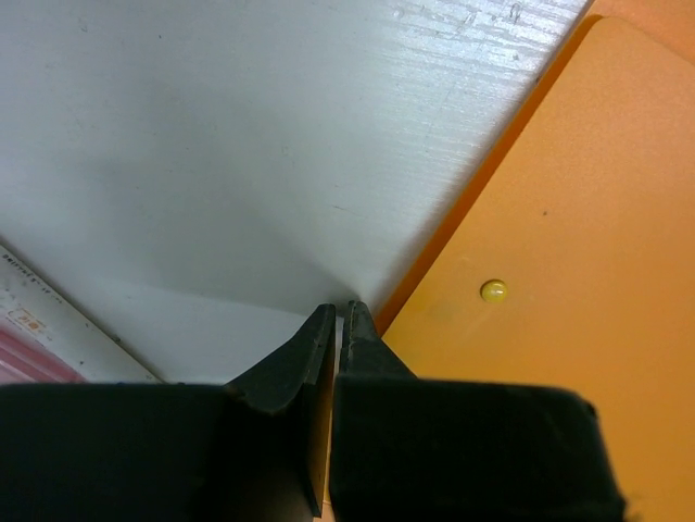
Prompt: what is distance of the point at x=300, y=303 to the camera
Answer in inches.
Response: The point at x=300, y=303 appears at a camera distance of 5.8 in.

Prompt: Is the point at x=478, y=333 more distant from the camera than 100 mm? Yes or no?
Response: Yes.

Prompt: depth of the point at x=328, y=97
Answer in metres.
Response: Along the camera's viewing axis, the point at x=328, y=97 is 0.113 m out.

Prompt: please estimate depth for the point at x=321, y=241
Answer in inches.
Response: The point at x=321, y=241 appears at a camera distance of 5.3 in.

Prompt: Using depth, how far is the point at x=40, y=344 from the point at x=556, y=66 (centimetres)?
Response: The 3D distance between the point at x=40, y=344 and the point at x=556, y=66 comes to 17.8 cm.

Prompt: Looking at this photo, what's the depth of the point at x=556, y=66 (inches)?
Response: From where the picture was taken, the point at x=556, y=66 is about 4.2 in away.

